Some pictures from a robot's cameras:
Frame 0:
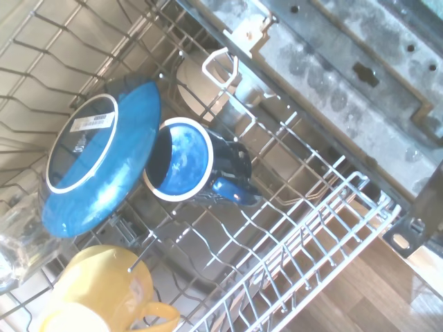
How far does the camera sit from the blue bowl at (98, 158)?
42.8cm
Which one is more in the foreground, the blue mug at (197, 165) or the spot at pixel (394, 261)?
the blue mug at (197, 165)
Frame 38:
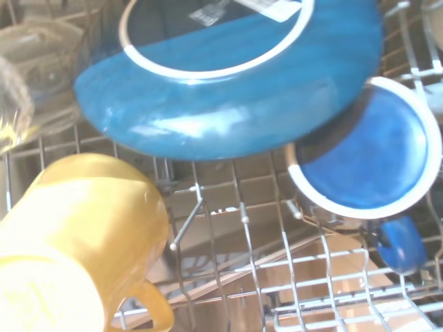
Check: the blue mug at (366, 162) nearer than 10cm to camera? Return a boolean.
false
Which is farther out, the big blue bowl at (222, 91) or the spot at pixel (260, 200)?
the spot at pixel (260, 200)
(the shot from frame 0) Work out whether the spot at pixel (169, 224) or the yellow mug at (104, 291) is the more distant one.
the spot at pixel (169, 224)
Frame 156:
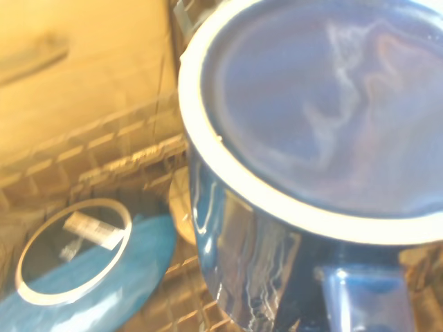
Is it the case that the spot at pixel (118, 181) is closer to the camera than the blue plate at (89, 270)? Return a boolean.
false
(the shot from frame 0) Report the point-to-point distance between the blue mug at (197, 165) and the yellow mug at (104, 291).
16.2cm
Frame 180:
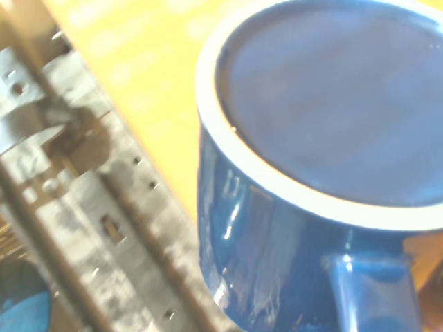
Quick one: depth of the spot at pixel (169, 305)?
27.8cm
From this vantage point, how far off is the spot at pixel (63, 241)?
28.0cm
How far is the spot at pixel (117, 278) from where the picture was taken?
27.8cm
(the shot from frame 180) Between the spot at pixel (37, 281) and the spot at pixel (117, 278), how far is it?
19.8cm
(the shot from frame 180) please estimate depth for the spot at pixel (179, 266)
28.4cm
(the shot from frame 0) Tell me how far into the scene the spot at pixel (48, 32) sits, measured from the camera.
42.6cm
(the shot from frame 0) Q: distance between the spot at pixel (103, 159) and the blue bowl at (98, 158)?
1.0cm
